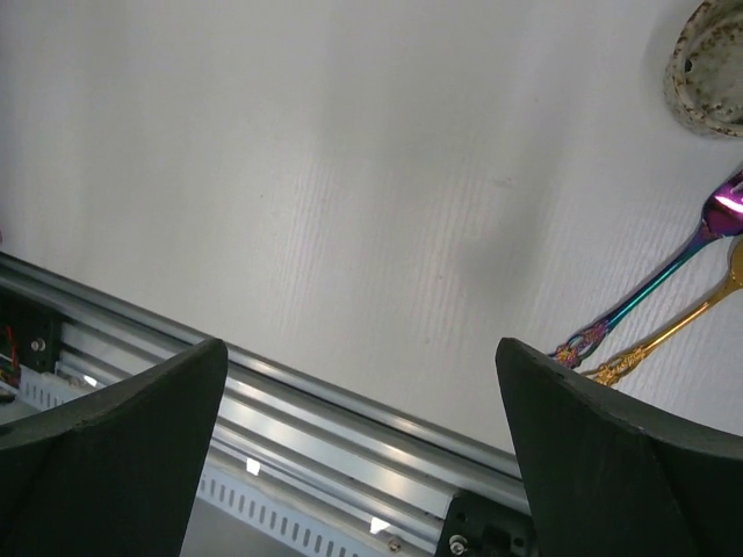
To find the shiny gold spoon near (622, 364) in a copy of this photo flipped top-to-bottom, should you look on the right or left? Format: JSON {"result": "right"}
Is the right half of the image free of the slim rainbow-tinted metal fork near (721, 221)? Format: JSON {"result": "no"}
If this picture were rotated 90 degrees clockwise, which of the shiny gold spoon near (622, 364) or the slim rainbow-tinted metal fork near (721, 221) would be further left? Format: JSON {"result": "the shiny gold spoon"}
